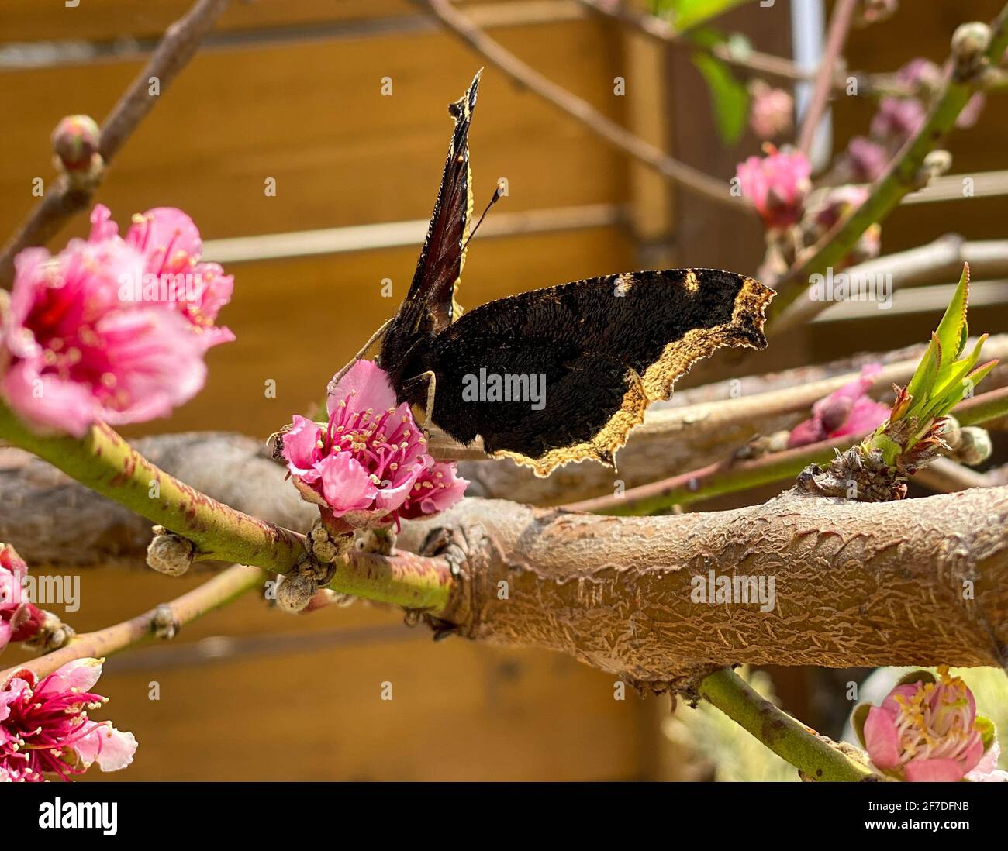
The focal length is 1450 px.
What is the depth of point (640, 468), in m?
0.246
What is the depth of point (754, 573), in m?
0.149
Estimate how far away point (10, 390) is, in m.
0.116
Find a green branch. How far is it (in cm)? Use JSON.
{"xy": [778, 730], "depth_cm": 15.8}
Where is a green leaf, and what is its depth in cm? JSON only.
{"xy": [956, 319], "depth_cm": 14.9}
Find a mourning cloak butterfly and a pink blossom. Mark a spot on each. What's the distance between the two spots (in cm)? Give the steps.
Mourning cloak butterfly: pixel (551, 339), depth ≈ 17.2 cm
Pink blossom: pixel (368, 455), depth ≈ 15.4 cm
Difference across the image ≈ 2.4 cm
Depth difference = 17.2 − 15.4 = 1.8 cm
Straight-line distance = √(difference across the image² + depth difference²) = √(2.4² + 1.8²) = 3.0 cm
